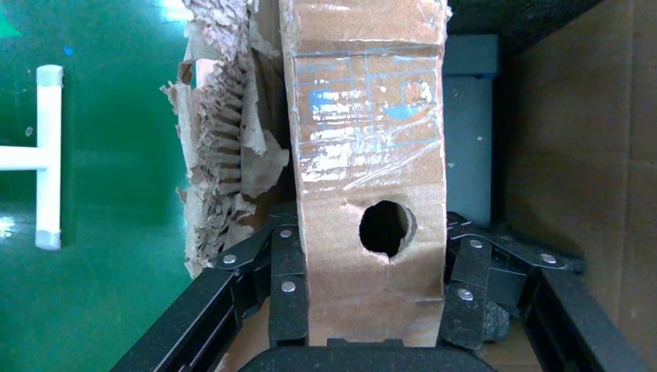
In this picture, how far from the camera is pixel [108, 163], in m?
~0.350 m
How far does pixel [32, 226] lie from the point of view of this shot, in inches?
~14.5 in
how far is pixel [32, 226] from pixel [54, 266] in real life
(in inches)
~2.0 in
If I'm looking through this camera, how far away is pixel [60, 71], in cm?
~32.9 cm
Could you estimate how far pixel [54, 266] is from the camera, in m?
~0.377 m
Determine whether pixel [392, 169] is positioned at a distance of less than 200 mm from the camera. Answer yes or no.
yes
